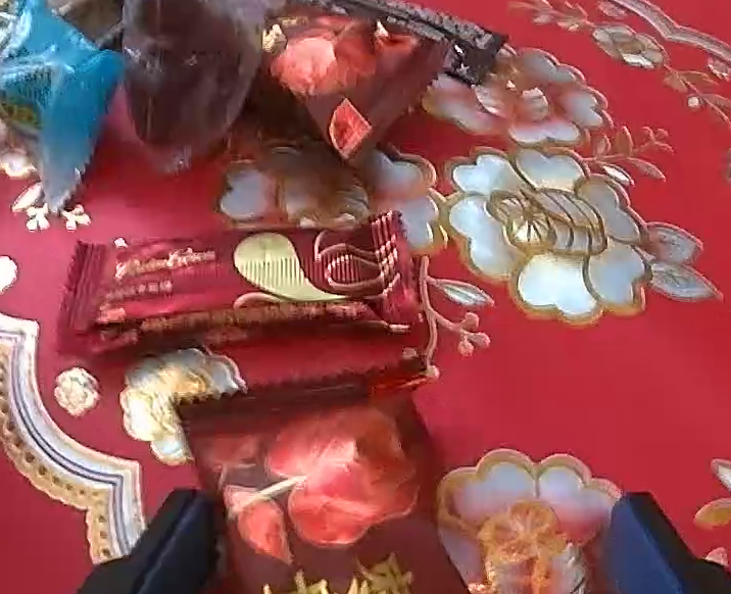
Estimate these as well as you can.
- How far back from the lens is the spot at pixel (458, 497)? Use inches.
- Estimated at 4.8 in.
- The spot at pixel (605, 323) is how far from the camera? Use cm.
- It's about 14.5 cm away.
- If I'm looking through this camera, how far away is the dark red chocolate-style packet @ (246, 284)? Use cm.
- Roughly 14.1 cm from the viewpoint.
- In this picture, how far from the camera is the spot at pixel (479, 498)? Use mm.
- Approximately 123 mm.
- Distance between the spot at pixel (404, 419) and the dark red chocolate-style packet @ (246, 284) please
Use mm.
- I get 48 mm.
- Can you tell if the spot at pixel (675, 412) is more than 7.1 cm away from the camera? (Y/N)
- Y
